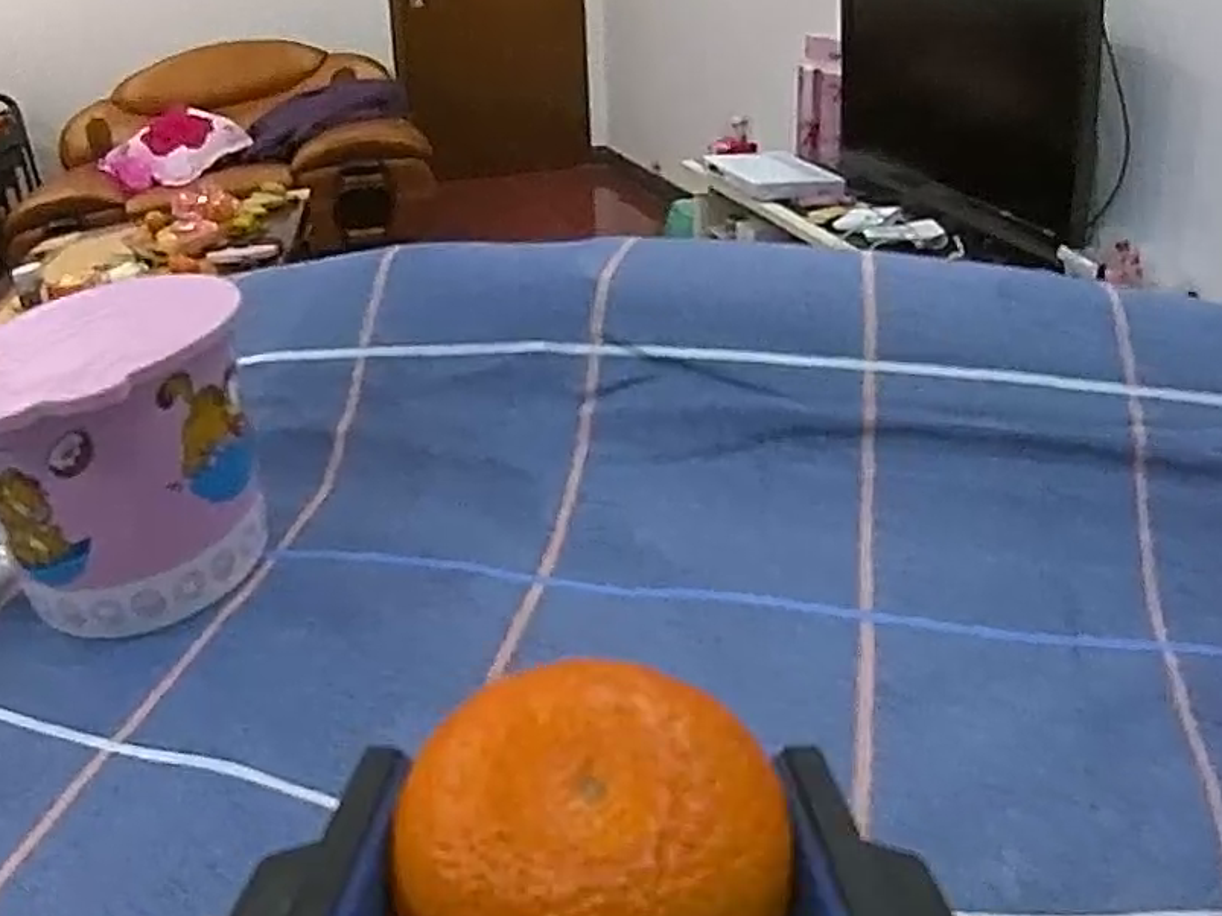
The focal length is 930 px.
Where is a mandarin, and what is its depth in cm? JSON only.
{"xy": [591, 849], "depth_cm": 8.9}
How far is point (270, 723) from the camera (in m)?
0.22
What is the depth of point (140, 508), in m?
0.23
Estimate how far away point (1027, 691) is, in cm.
21.7
